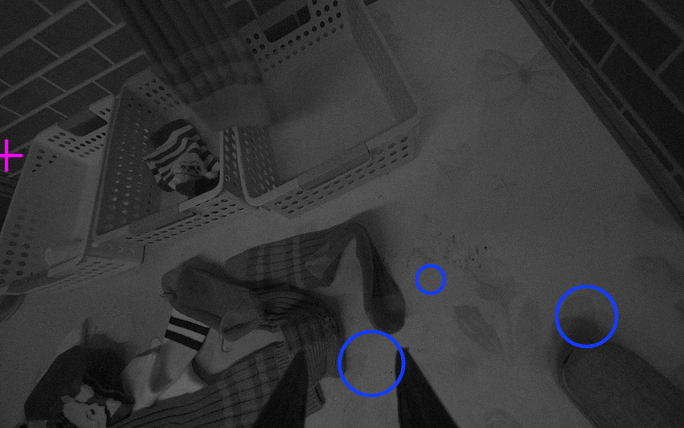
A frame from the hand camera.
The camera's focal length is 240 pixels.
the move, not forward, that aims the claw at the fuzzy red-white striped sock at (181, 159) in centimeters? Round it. Correction is 25 cm to the left and 0 cm up.
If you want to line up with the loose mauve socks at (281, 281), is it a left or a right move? Easy: left.
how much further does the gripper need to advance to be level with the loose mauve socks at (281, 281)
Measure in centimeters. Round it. 19 cm along the approach axis.
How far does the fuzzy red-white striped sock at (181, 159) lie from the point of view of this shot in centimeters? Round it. About 36 cm.
